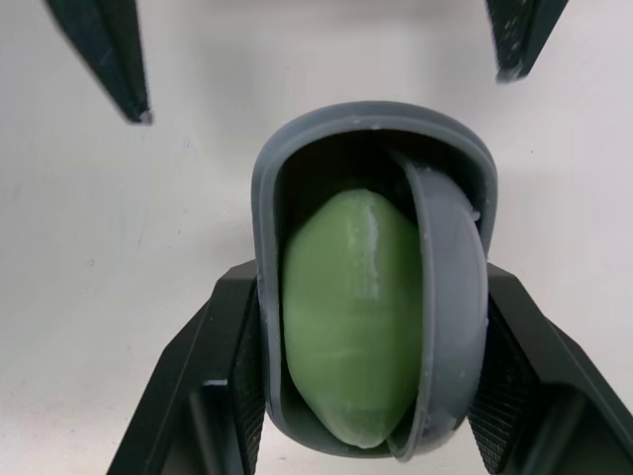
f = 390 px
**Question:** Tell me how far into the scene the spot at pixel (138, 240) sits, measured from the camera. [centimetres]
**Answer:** 11.6

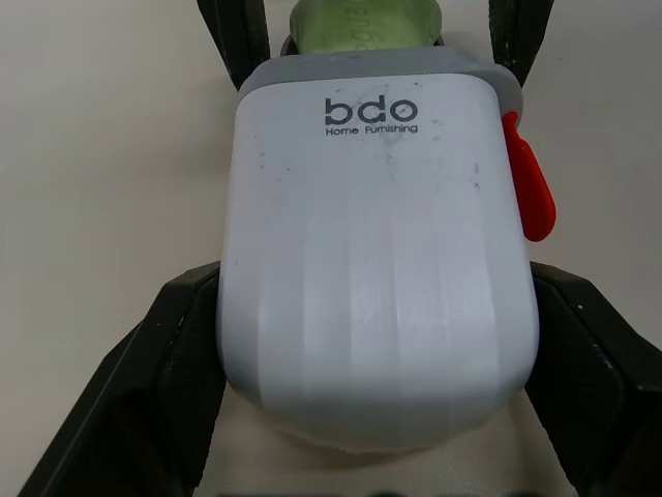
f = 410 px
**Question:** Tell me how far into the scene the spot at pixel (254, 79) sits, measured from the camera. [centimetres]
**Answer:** 9.4

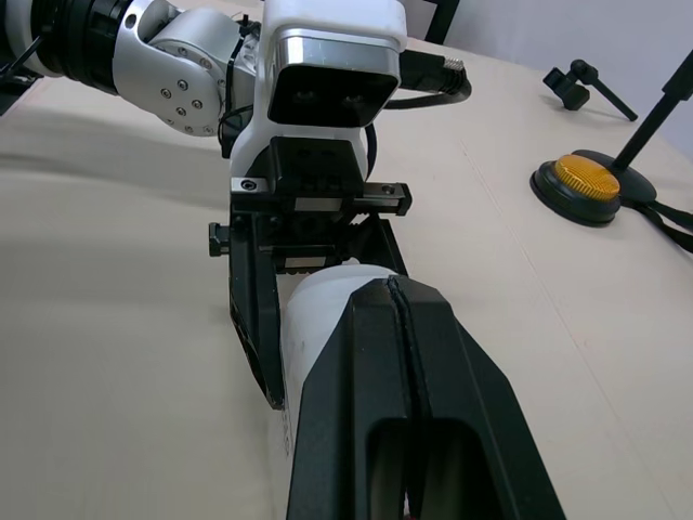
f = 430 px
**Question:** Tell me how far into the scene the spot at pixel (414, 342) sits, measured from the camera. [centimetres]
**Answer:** 6.7

